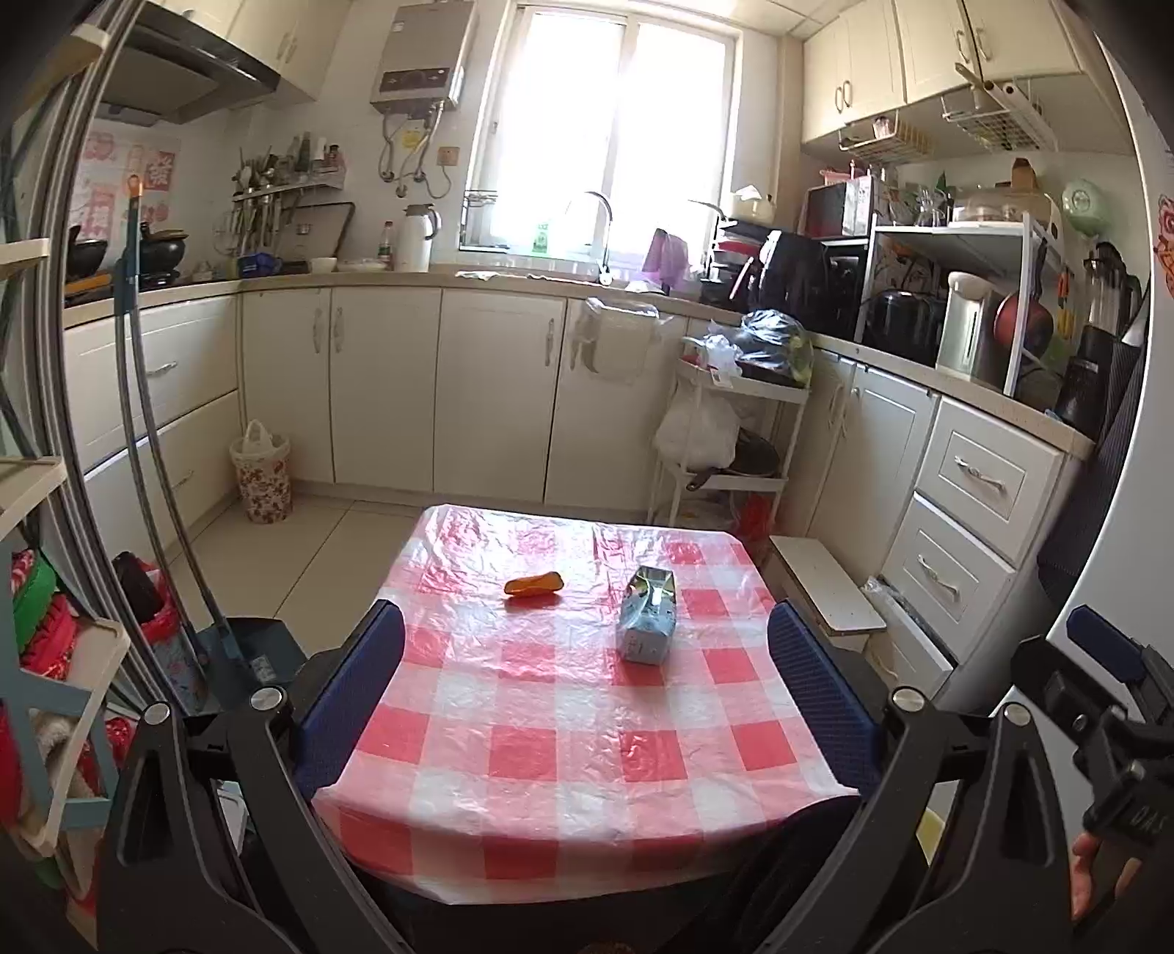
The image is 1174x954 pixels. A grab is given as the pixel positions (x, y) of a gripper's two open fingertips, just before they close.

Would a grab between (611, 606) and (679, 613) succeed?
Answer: Yes

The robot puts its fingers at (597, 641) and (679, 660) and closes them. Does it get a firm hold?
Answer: No

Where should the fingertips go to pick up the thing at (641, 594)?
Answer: [[611, 611], [679, 625]]

